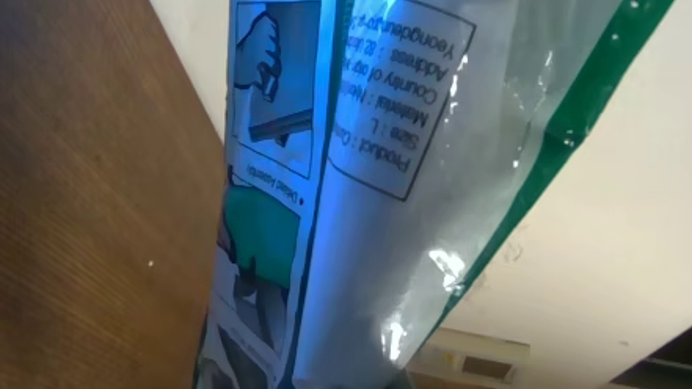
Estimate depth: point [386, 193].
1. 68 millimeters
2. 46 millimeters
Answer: 1
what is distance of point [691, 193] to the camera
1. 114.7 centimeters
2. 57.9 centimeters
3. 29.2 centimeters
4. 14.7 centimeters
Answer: 3
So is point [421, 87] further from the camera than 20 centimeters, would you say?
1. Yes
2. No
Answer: 2
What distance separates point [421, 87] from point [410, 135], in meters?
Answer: 0.006 meters
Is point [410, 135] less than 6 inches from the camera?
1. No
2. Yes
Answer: 2
